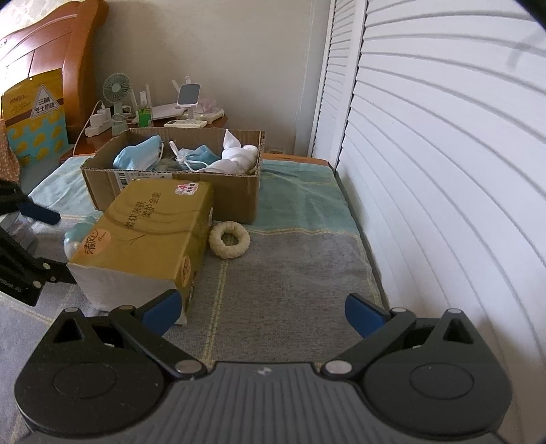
**Question:** Looking at this photo, what's the depth of the small fan @ <117, 89> in inches? Answer in JSON.
**Answer:** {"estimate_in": 24.5}

**Question:** Which one's further back, the surface at <88, 254> or the phone stand @ <188, 95>? Answer in JSON.
**Answer:** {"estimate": "phone stand @ <188, 95>"}

**Question:** How far off is the surface at <133, 235> from whoever took this picture in inches? Answer in JSON.
**Answer:** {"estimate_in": 7.0}

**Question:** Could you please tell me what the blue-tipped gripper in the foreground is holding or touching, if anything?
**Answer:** It does not appear to be holding or touching anything.

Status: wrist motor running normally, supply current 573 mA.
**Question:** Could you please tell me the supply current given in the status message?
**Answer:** The supply current is 573 mA.

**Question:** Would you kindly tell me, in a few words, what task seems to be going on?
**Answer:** Possibly handling or packing boxes.

**Question:** With the cardboard box @ <235, 194> as zero, what's the depth of the surface at <210, 69> in inches? Answer in JSON.
**Answer:** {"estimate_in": 20.3}

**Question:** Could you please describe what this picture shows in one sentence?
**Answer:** A robot's wrist camera looks over a cloth-covered table with a tilted yellow-topped box, an open cardboard box of soft items and a small ring-shaped object, next to a white slatted panel.

